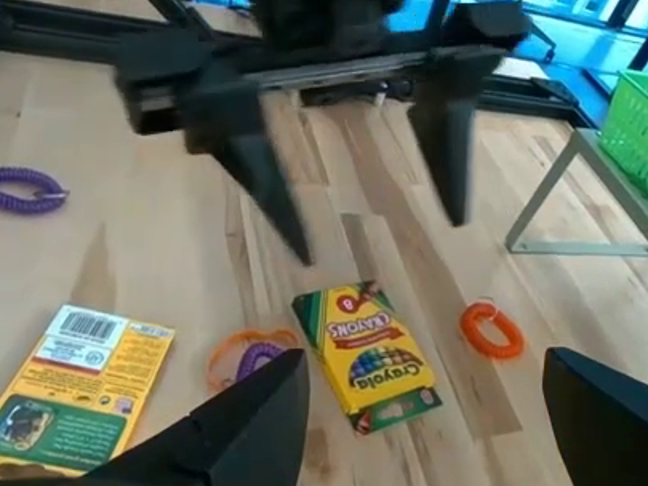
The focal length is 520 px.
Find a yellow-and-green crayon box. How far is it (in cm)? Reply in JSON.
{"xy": [380, 373], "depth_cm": 36.0}
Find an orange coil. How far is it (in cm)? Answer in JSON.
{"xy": [482, 310], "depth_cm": 43.6}
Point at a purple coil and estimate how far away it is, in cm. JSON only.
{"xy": [48, 197], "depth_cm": 37.9}
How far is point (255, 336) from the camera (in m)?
0.363
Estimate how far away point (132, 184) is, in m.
0.425
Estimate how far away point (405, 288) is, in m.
0.438
